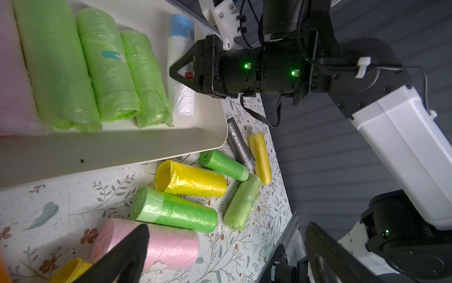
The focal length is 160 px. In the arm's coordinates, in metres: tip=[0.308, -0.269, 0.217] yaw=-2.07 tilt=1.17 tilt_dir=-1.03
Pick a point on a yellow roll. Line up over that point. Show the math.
Yellow roll: at (179, 179)
Spot straight below the gripper: (124, 227)
Gap right in the picture ~ 0.062 m
Gap up in the picture ~ 0.062 m
Picture right, in the arm's axes = (cos(yaw), sin(yaw)) = (cos(-2.07), sin(-2.07)) = (-0.479, -0.878)
Picture up, in the arm's axes = (-sin(yaw), cos(yaw)) = (0.878, -0.479)
Move = gap right * picture right + gap up * picture up = 0.062 * (-0.479, -0.878) + 0.062 * (0.878, -0.479) = (0.025, -0.084) m
Goal = tip + move = (0.308, -0.269) + (0.025, -0.084) = (0.333, -0.353) m
Distance to move = sqrt(0.025**2 + (-0.084)**2) = 0.088 m
Already lined up (within 0.02 m)? 0.088 >= 0.02, so no
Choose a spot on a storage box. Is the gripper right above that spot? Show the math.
Storage box: at (49, 150)
Spot straight below the gripper: (124, 227)
Gap right in the picture ~ -0.085 m
Gap up in the picture ~ 0.074 m
Picture right, in the arm's axes = (cos(yaw), sin(yaw)) = (cos(-2.07), sin(-2.07)) = (-0.479, -0.878)
Picture up, in the arm's axes = (-sin(yaw), cos(yaw)) = (0.878, -0.479)
Move = gap right * picture right + gap up * picture up = -0.085 * (-0.479, -0.878) + 0.074 * (0.878, -0.479) = (0.106, 0.039) m
Goal = tip + move = (0.308, -0.269) + (0.106, 0.039) = (0.414, -0.230) m
Distance to move = sqrt(0.106**2 + 0.039**2) = 0.113 m
Lined up (within 0.02 m)? 0.113 >= 0.02, so no
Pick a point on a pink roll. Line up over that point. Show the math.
Pink roll: at (173, 246)
Spot straight below the gripper: (124, 227)
Gap right in the picture ~ 0.066 m
Gap up in the picture ~ -0.022 m
Picture right, in the arm's axes = (cos(yaw), sin(yaw)) = (cos(-2.07), sin(-2.07)) = (-0.479, -0.878)
Picture up, in the arm's axes = (-sin(yaw), cos(yaw)) = (0.878, -0.479)
Move = gap right * picture right + gap up * picture up = 0.066 * (-0.479, -0.878) + (-0.022) * (0.878, -0.479) = (-0.051, -0.047) m
Goal = tip + move = (0.308, -0.269) + (-0.051, -0.047) = (0.257, -0.316) m
Distance to move = sqrt((-0.051)**2 + (-0.047)**2) = 0.069 m
Already lined up (within 0.02 m)? 0.069 >= 0.02, so no
